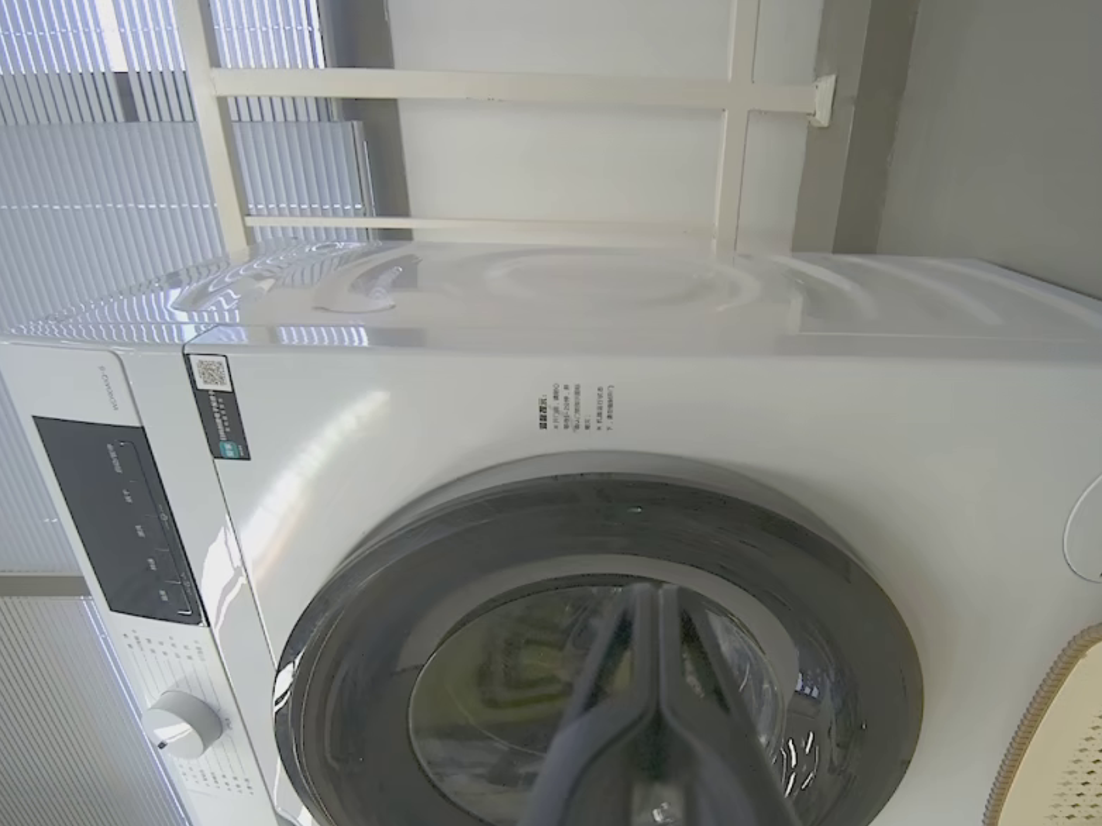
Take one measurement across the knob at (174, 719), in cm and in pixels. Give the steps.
Actual size: about 5.1 cm
Endpoints: (156, 702), (206, 749)
Size in pixels = sqrt((206 - 156)^2 + (749 - 702)^2) = 69 px
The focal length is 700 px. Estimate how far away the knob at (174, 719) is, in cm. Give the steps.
Depth = focal length * actual size / size in pixels = 700 * 5.1 / 69 = 51.7 cm
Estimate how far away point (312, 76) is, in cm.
85.9
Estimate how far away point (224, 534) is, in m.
0.44
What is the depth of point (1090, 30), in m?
0.64
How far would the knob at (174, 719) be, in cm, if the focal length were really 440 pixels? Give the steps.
Depth = focal length * actual size / size in pixels = 440 * 5.1 / 69 = 32.5 cm
